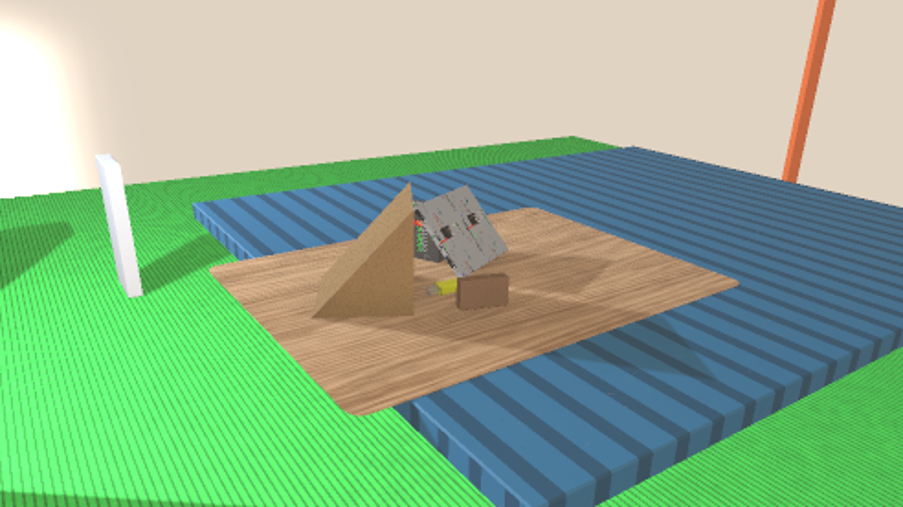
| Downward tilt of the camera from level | 20 deg |
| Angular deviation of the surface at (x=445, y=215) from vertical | 40 deg |
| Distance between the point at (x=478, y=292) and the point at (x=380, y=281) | 12 cm |
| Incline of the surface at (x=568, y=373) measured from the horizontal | 0 deg |
